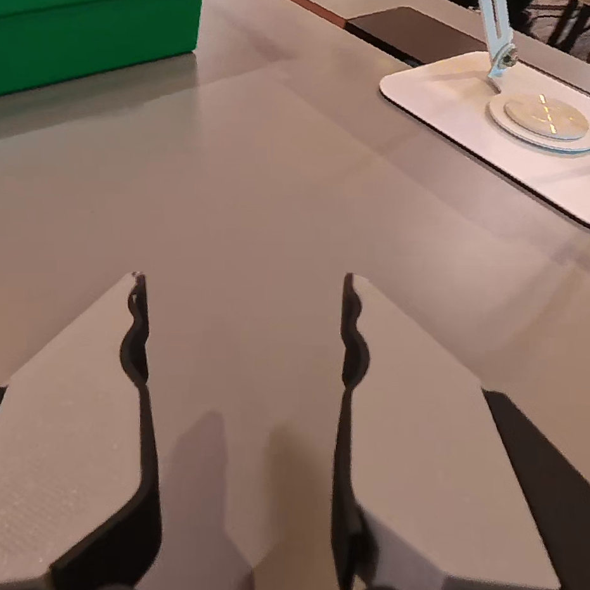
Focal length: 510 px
1. Let me know the depth of the spot at (455, 101). A rough figure will do. Tell me briefly.
44 cm or so.
2. how far away is the spot at (525, 130) from the camera in this shot
A rough figure will do. Tell me briefly.
Roughly 41 cm.
3. In the actual world, the spot at (521, 361) is how far from the spot at (293, 85)? A rough figure will do. Tell me briefly.
About 28 cm apart.
